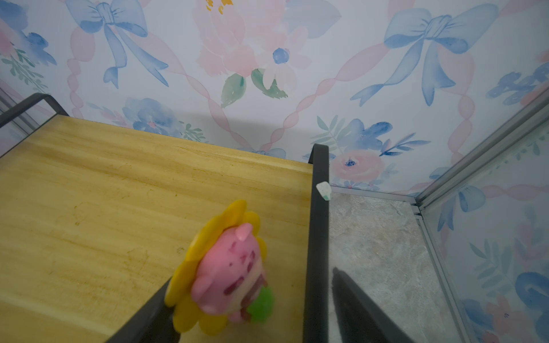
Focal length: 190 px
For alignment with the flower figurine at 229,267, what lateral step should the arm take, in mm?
left 12 millimeters

